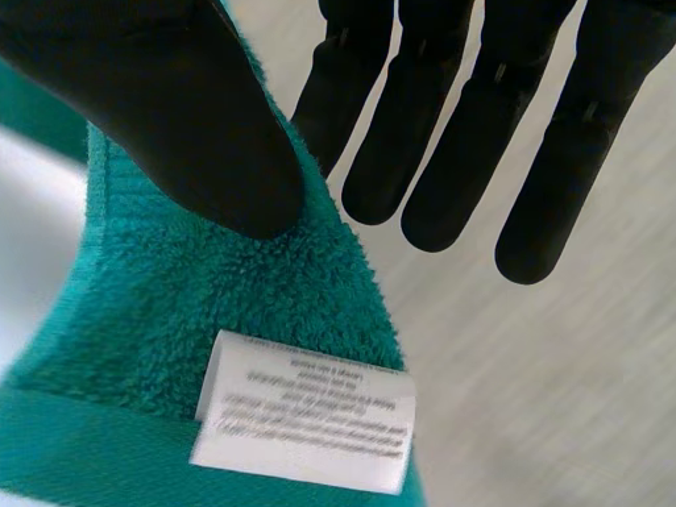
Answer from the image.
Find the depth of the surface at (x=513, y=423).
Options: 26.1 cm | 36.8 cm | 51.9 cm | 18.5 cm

51.9 cm

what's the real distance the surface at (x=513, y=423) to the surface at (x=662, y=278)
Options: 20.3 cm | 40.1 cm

20.3 cm

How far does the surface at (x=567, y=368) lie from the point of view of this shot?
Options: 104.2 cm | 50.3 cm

50.3 cm

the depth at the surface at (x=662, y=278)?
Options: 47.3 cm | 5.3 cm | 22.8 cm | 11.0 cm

47.3 cm

